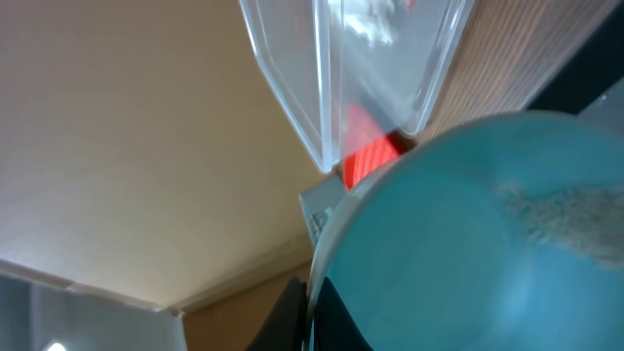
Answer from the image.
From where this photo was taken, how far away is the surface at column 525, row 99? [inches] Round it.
7 in
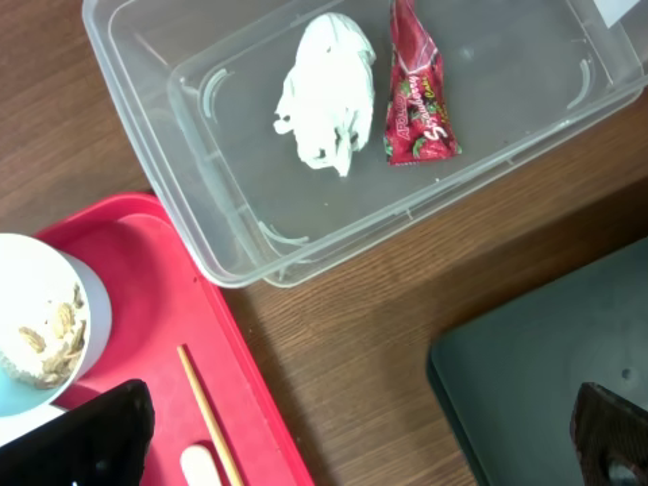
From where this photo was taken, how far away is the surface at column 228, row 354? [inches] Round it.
13 in
